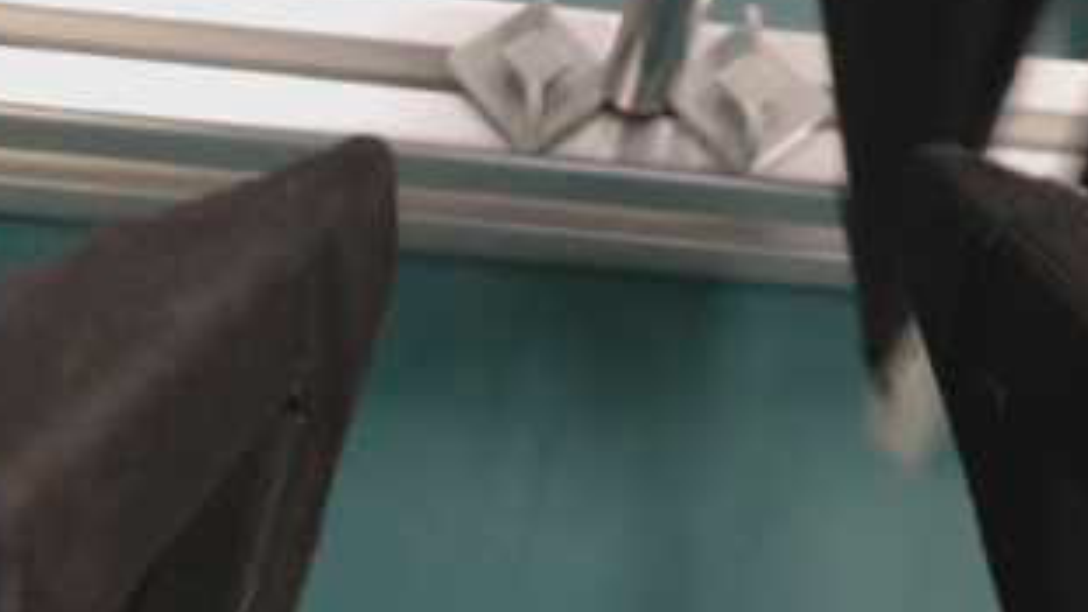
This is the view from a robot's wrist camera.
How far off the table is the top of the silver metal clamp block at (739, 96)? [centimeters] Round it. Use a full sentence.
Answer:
The top of the silver metal clamp block at (739, 96) is 3 cm above the table.
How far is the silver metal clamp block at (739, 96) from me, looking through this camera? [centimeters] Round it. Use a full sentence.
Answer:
Measured from the camera, the silver metal clamp block at (739, 96) is 34 cm away.
